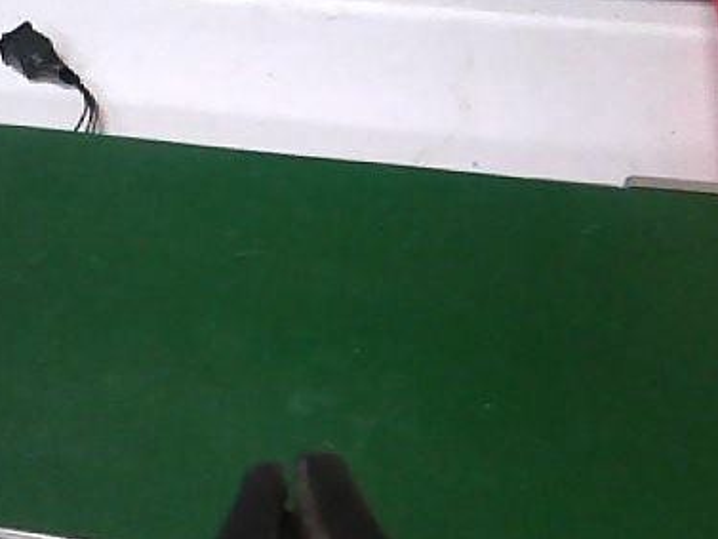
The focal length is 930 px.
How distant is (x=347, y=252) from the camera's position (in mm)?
319

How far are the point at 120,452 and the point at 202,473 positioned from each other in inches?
1.05

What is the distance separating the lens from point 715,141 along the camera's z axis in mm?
427

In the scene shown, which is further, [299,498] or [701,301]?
[701,301]

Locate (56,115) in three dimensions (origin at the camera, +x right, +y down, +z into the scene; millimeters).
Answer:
(-144, -73, 437)

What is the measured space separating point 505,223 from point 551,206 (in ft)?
0.057

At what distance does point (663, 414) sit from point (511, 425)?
4.6cm

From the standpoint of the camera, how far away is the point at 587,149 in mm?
425

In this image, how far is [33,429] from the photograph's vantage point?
0.287 metres

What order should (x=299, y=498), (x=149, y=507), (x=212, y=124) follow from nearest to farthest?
1. (x=299, y=498)
2. (x=149, y=507)
3. (x=212, y=124)

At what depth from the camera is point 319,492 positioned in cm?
10.2

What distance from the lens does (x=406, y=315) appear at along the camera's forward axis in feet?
1.006

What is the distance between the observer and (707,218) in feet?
1.062

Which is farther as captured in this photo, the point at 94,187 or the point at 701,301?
the point at 94,187

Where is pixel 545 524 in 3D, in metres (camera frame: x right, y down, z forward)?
(0.053, 0.073, 0.271)

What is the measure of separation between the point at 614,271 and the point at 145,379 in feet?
0.515

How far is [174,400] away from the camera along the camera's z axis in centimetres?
29.2

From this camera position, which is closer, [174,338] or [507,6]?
[174,338]

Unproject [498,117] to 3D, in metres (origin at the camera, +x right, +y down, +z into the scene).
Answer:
(0.064, -0.070, 0.436)

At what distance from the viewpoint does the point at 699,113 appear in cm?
43.6

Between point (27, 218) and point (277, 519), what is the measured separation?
259 millimetres

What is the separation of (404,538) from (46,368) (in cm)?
12.6

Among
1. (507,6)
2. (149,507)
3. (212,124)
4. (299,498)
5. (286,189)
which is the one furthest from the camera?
(507,6)
